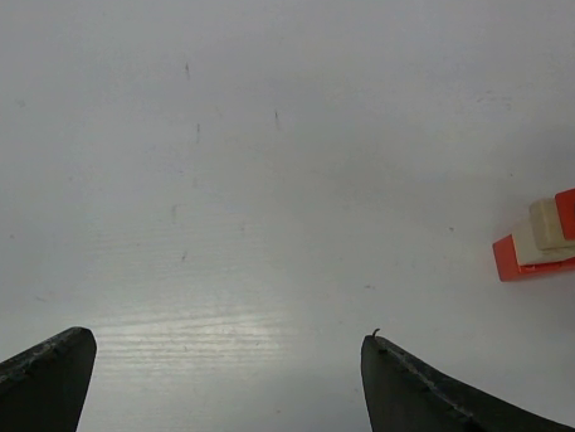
Seen from the wrist camera, the pale tan block at (544, 219) is offset from the fingertips by 18.9 cm to the right.
To be level with the pale tan block at (544, 219), the gripper must still advance 14.3 cm.
